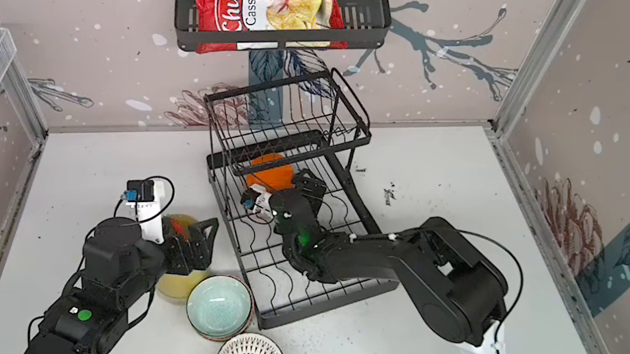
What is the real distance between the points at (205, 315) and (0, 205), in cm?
59.9
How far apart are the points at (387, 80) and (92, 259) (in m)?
0.87
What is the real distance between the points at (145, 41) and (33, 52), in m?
0.26
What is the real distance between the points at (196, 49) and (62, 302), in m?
0.53
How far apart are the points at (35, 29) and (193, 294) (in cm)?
66.6
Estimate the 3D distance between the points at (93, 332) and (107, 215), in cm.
54.5
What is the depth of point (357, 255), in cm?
67.8
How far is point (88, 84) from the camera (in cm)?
117.2
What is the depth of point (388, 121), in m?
1.28
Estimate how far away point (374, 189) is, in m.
1.12
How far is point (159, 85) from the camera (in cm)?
118.3
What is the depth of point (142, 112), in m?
1.24
